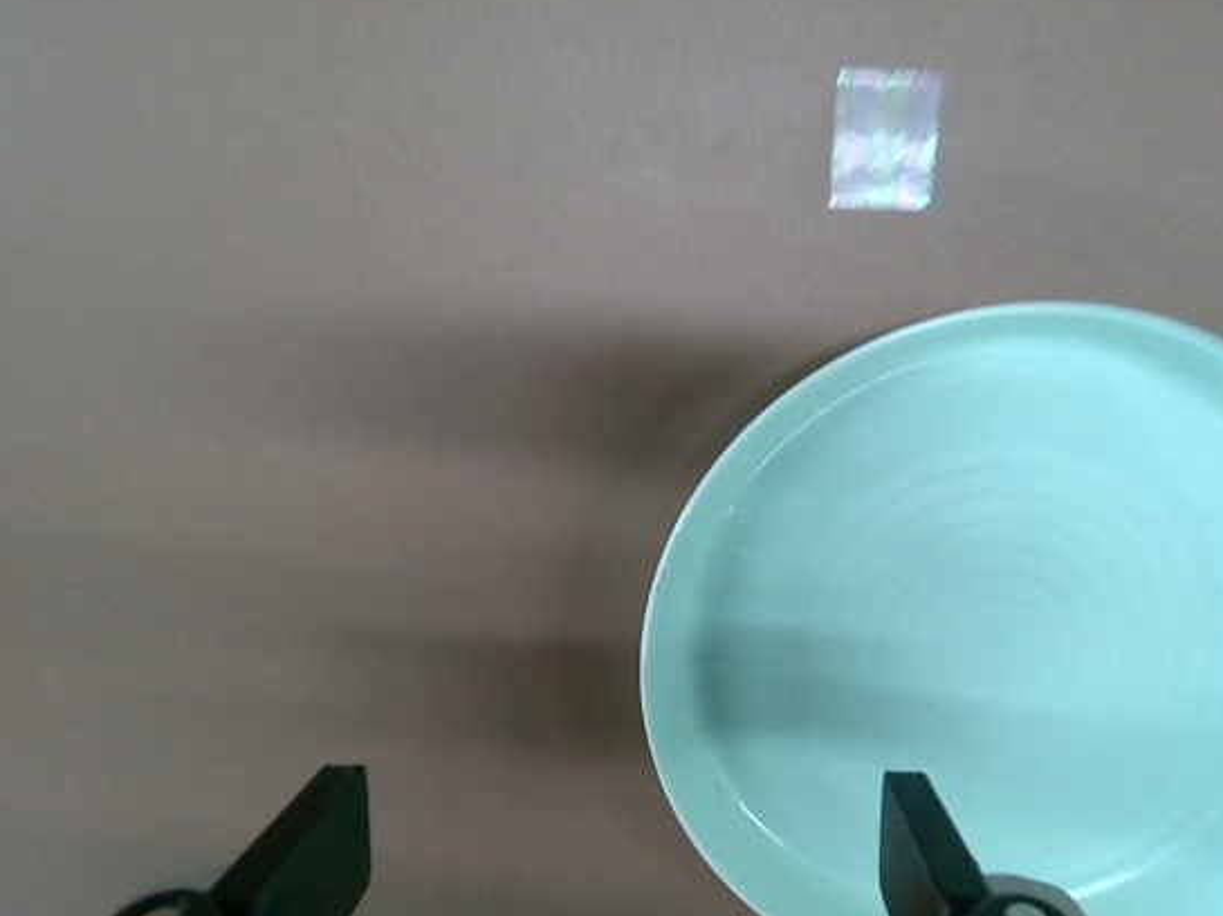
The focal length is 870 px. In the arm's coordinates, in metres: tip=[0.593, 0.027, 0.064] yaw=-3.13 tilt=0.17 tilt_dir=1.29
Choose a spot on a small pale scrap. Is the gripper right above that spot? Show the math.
Small pale scrap: at (887, 108)
Going straight down, the gripper lands at: (654, 638)
Offset right in the image ≈ 0.058 m
Offset up in the image ≈ 0.129 m
Image right, in the arm's axes = (cos(yaw), sin(yaw)) = (cos(-3.13), sin(-3.13)) = (-1.000, -0.012)
Image up, in the arm's axes = (-sin(yaw), cos(yaw)) = (0.012, -1.000)
Move = offset right × image right + offset up × image up = 0.058 × (-1.000, -0.012) + 0.129 × (0.012, -1.000) = (-0.056, -0.130) m
Goal = tip + move = (0.593, 0.027) + (-0.056, -0.130) = (0.537, -0.103) m
Distance to move = √((-0.056)² + (-0.130)²) = 0.142 m
Lined up (within 0.02 m)? 0.142 ≥ 0.02, so no
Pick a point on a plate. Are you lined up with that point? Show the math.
Plate: at (1046, 553)
Going straight down, the gripper lands at: (654, 638)
Offset right in the image ≈ 0.101 m
Offset up in the image ≈ 0.020 m
Image right, in the arm's axes = (cos(yaw), sin(yaw)) = (cos(-3.13), sin(-3.13)) = (-1.000, -0.012)
Image up, in the arm's axes = (-sin(yaw), cos(yaw)) = (0.012, -1.000)
Move = offset right × image right + offset up × image up = 0.101 × (-1.000, -0.012) + 0.020 × (0.012, -1.000) = (-0.101, -0.021) m
Goal = tip + move = (0.593, 0.027) + (-0.101, -0.021) = (0.492, 0.006) m
Distance to move = √((-0.101)² + (-0.021)²) = 0.103 m
Lined up (within 0.02 m)? 0.103 ≥ 0.02, so no
